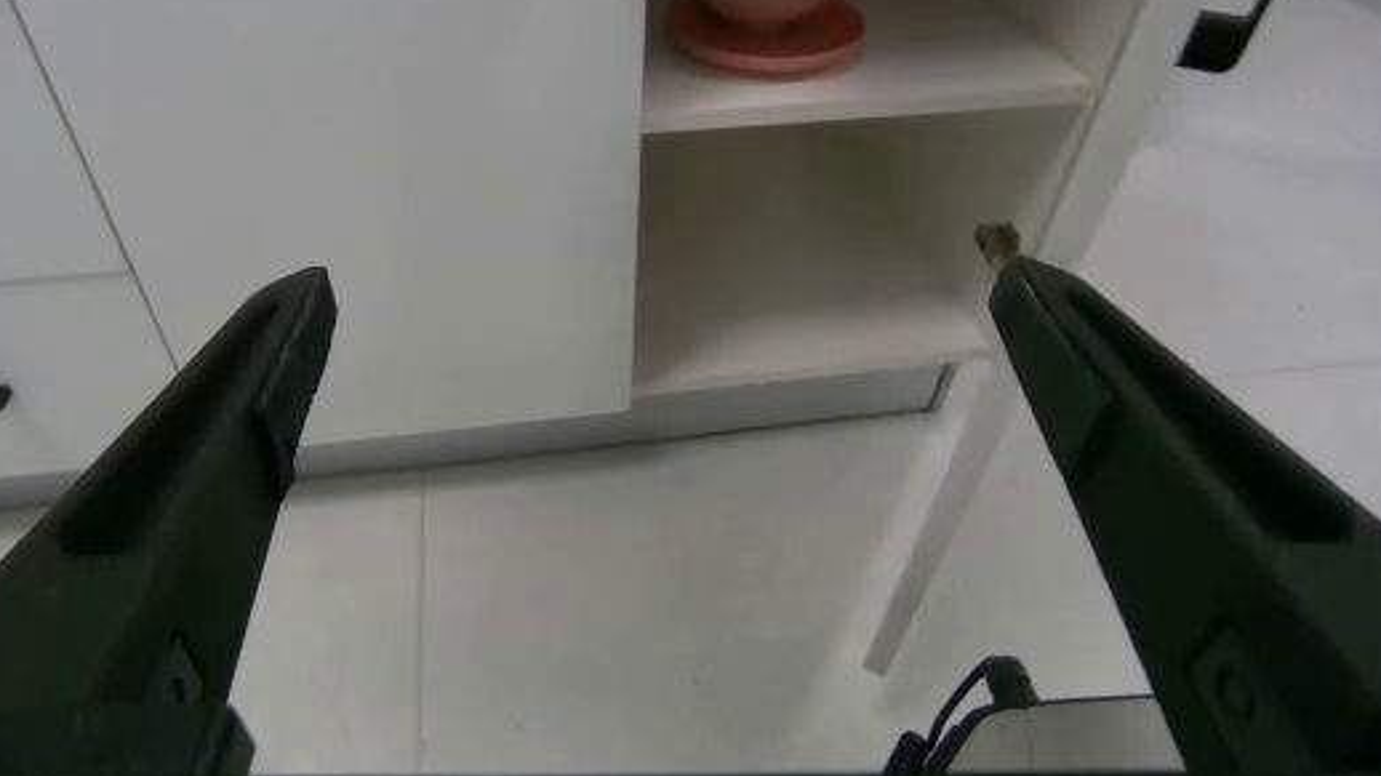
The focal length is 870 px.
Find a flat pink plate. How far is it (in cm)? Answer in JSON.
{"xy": [766, 46], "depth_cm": 71.1}
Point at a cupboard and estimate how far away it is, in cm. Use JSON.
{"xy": [878, 174], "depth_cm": 105.5}
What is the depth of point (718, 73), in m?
0.704
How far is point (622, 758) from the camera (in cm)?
70.2
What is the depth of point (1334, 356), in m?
1.086
